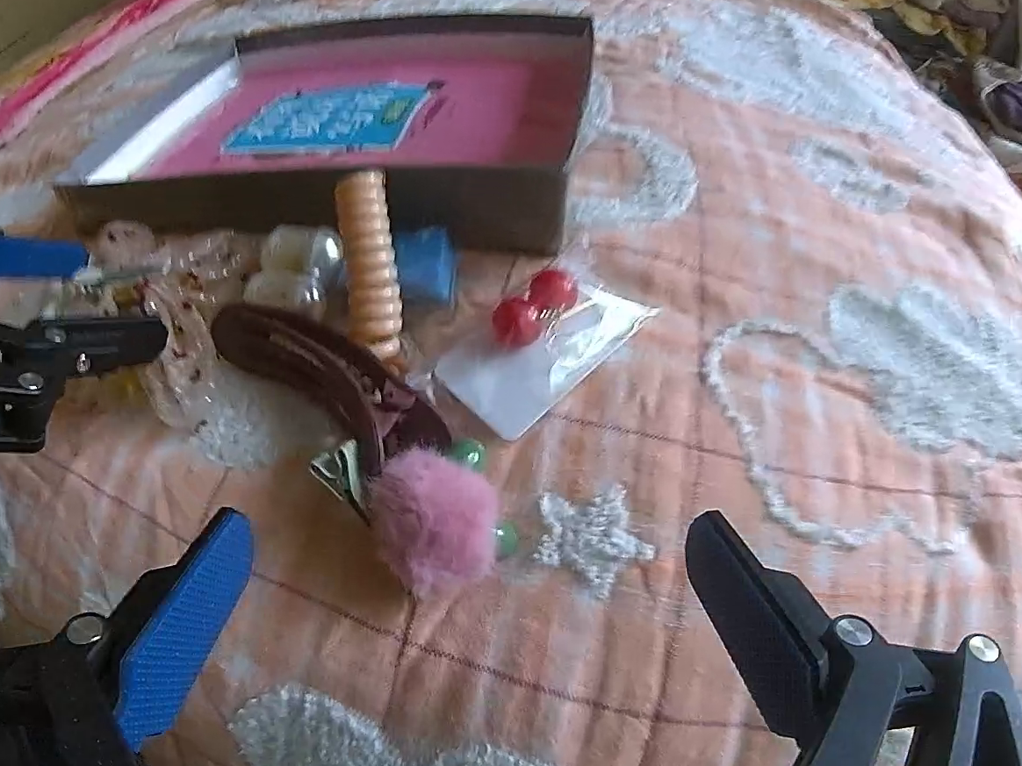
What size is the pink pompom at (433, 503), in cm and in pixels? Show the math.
Physical span ≈ 3.9 cm
Endpoints: (421, 448), (452, 589)
Span in pixels = √((452 − 421)² + (589 − 448)²) = 144 px
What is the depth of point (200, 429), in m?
0.18
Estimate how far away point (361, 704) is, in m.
0.13
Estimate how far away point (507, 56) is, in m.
0.34
